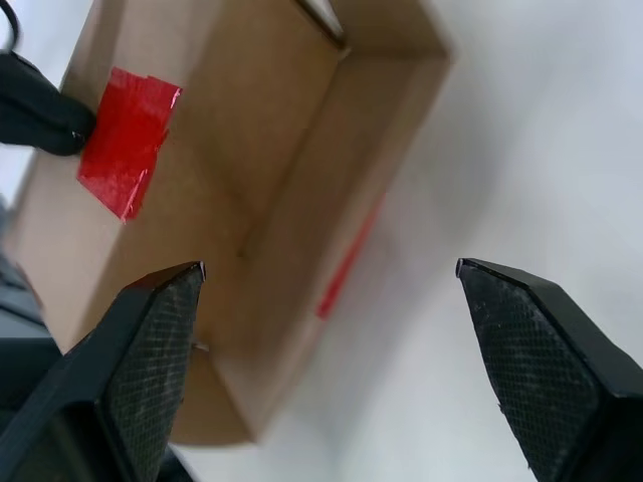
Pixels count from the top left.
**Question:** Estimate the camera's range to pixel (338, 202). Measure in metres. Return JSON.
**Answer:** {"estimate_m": 0.139}

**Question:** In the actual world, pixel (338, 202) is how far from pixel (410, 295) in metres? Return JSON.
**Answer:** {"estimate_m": 0.042}

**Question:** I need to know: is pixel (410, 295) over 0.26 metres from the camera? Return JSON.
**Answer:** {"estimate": false}

